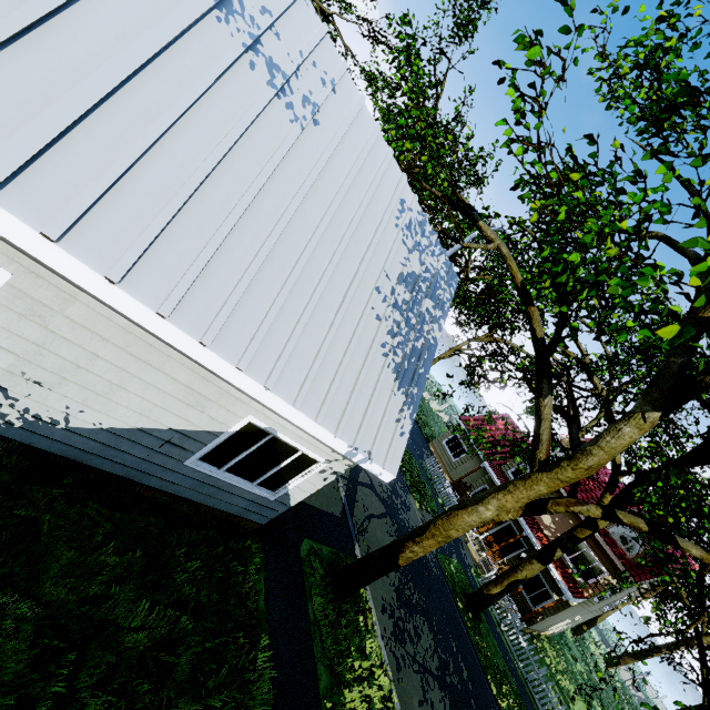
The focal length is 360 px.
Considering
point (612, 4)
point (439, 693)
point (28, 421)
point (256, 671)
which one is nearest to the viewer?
point (28, 421)

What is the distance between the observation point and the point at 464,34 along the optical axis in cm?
1578

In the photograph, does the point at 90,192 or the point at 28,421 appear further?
the point at 28,421

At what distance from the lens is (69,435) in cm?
463

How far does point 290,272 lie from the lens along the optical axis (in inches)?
183

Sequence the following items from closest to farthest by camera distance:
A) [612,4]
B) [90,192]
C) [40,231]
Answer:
[40,231] → [90,192] → [612,4]

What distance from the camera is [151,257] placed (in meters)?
3.38

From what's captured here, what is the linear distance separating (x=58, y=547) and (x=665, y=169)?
26.0 ft

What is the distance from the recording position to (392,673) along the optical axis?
8.62 metres

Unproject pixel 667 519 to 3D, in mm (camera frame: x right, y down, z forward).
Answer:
(8866, 4677, 10078)

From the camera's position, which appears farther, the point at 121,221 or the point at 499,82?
the point at 499,82

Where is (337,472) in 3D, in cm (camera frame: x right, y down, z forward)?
(-33, 222, 674)

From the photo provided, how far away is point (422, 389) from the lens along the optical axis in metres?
7.18

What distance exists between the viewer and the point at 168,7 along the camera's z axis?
349 centimetres

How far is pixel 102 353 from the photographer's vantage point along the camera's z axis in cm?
404

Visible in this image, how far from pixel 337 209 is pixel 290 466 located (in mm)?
4398

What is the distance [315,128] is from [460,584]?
1823 centimetres

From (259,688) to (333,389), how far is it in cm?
485

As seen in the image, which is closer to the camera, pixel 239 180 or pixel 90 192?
pixel 90 192

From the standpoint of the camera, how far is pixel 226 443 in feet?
18.2

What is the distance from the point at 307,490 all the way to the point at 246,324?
4.06 metres

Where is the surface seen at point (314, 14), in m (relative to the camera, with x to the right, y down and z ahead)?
(-0.56, -4.73, 4.94)

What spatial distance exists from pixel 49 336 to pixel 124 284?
4.47ft
